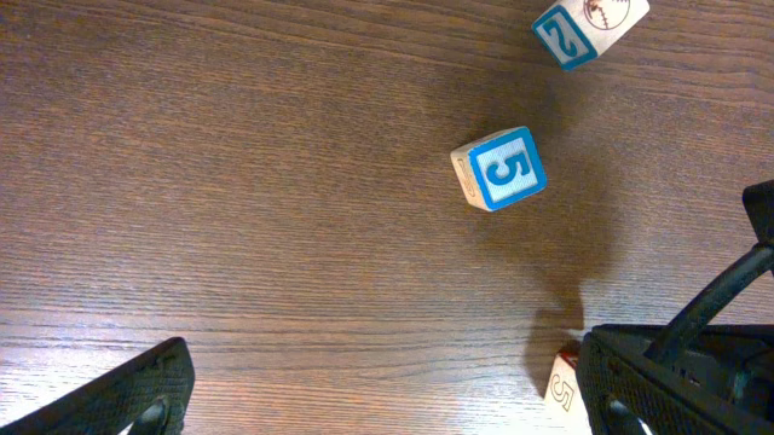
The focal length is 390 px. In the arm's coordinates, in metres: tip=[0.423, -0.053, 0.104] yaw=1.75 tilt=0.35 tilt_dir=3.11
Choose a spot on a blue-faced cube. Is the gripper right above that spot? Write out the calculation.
Blue-faced cube: pixel (498, 168)
Going straight down, the gripper lands at: (369, 259)
Offset right in the image ≈ 0.056 m
Offset up in the image ≈ 0.048 m
Image right, in the arm's axes = (cos(yaw), sin(yaw)) = (cos(1.75), sin(1.75)) = (-0.178, 0.984)
Image up, in the arm's axes = (-sin(yaw), cos(yaw)) = (-0.984, -0.178)
Move = offset right · image right + offset up · image up = 0.056 · (-0.178, 0.984) + 0.048 · (-0.984, -0.178) = (-0.057, 0.047) m
Goal = tip + move = (0.423, -0.053) + (-0.057, 0.047) = (0.366, -0.006) m
Distance to move = √((-0.057)² + 0.047²) = 0.074 m
Lined up (within 0.02 m)? 0.074 ≥ 0.02, so no
